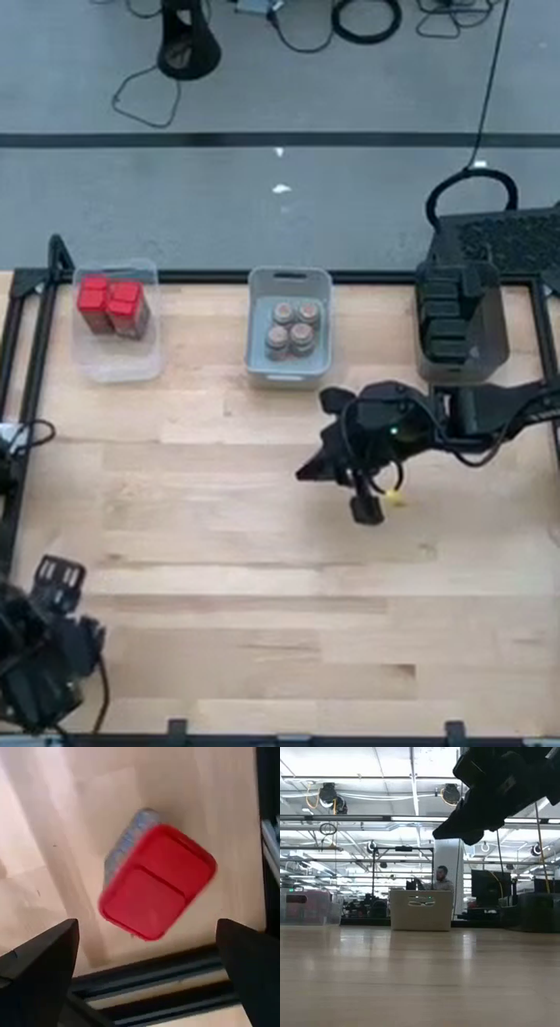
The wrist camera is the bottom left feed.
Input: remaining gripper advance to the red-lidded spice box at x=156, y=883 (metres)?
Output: 0.037 m
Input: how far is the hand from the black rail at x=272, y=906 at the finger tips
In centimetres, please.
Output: 18.6 cm
